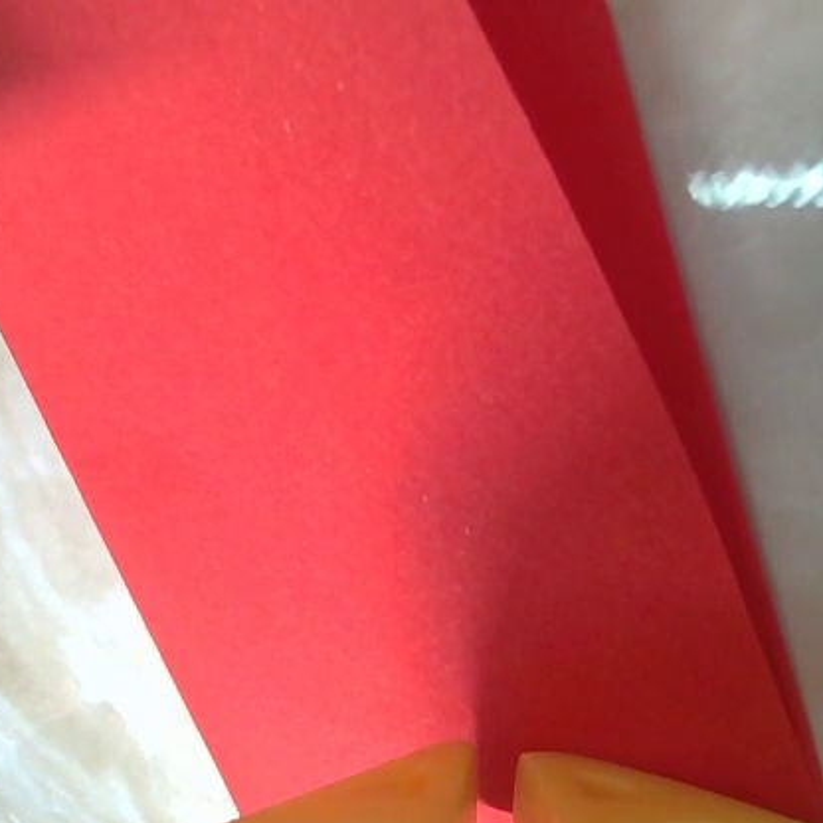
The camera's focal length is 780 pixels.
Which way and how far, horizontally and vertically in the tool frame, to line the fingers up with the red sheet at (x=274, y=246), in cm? left 2.4, up 6.0
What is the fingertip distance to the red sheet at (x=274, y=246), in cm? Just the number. 6.6
